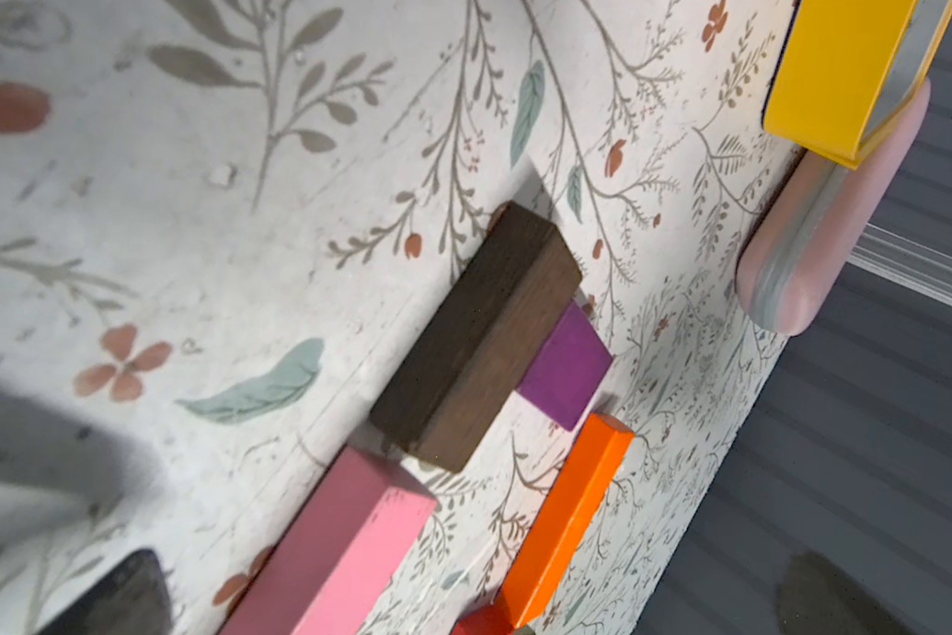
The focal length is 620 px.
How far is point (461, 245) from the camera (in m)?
0.14
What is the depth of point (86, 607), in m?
0.08
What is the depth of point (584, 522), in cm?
27.2
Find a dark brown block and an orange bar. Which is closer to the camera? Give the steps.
Dark brown block: pixel (471, 358), depth ≈ 14.1 cm
Orange bar: pixel (532, 581), depth ≈ 26.2 cm
Comparison: 14.1 < 26.2
Closer to the camera: dark brown block
